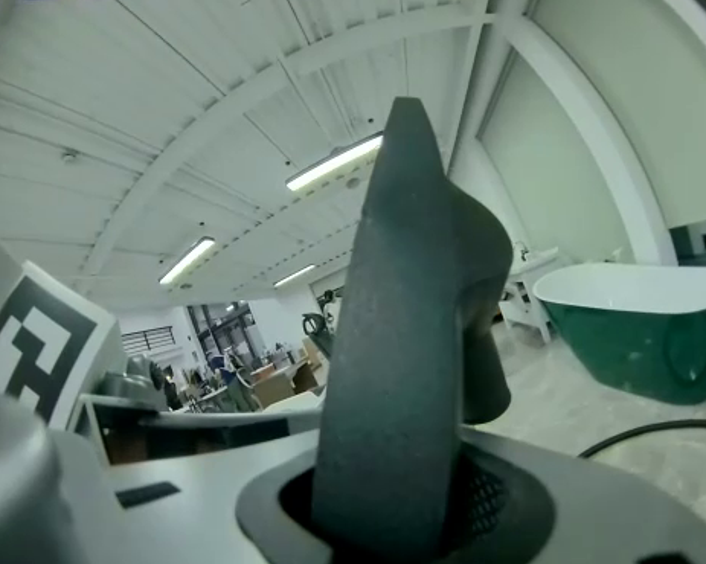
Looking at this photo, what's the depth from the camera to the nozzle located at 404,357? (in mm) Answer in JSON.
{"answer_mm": 60}
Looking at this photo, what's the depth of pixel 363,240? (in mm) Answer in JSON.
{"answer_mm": 76}
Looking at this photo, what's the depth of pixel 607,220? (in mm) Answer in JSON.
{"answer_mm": 1050}
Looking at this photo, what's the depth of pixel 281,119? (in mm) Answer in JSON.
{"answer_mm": 1938}
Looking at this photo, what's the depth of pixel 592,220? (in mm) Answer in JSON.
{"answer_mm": 1205}
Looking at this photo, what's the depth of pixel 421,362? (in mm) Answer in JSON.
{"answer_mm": 59}
